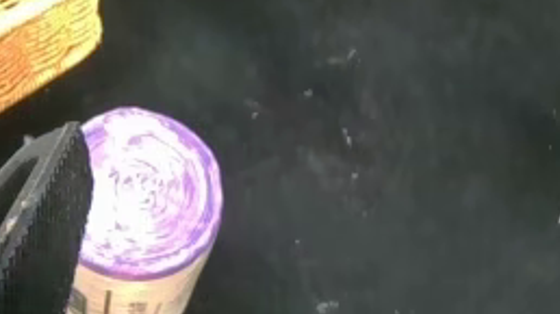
Q: Which is closest to the camera between pixel column 415, row 302 and pixel column 417, row 37? Answer in a sentence.
A: Between pixel column 417, row 37 and pixel column 415, row 302, the nearer to the camera turns out to be pixel column 415, row 302.
Q: Which is closest to the camera between pixel column 374, row 14 and pixel column 341, row 241? Answer in a sentence.
A: Between pixel column 341, row 241 and pixel column 374, row 14, the nearer to the camera turns out to be pixel column 341, row 241.
Q: What's the length of the vector from pixel column 324, row 265 to the counter near column 443, row 206, in centimeters? Answer in a sentence.
A: As the crow flies, pixel column 324, row 265 to the counter near column 443, row 206 is 8.6 centimetres.
Q: What's the distance from my viewpoint to the counter near column 443, row 206, in centimeters? Answer in a sentence.
A: The counter near column 443, row 206 sits 40.8 centimetres from the camera.
Q: Compute the depth of pixel column 261, row 146 in camera coordinates. Measure in centimeters. Tell me briefly.
A: The depth of pixel column 261, row 146 is 39.6 centimetres.
Q: Range to pixel column 406, row 198, in centimeters? Answer in a sentence.
A: The distance from the camera to pixel column 406, row 198 is 40.4 centimetres.
